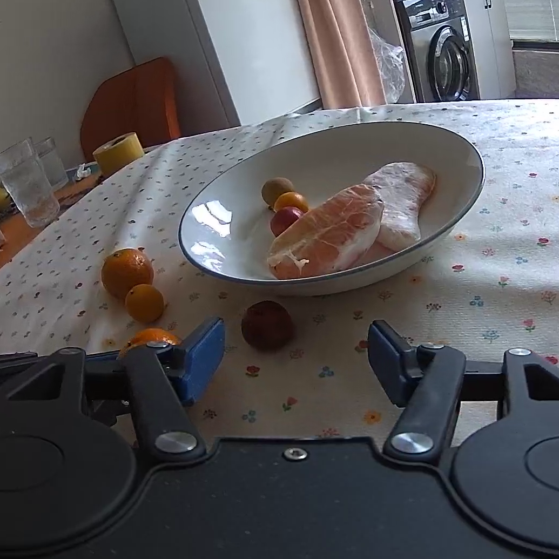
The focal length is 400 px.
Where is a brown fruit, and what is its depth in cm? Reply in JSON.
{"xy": [266, 325], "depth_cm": 19.8}
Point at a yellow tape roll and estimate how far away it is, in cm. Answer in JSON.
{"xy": [116, 154], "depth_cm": 57.8}
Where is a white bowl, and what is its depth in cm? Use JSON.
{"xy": [224, 235], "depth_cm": 28.7}
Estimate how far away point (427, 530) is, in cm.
3.8
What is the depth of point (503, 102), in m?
0.41
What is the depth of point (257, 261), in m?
0.27
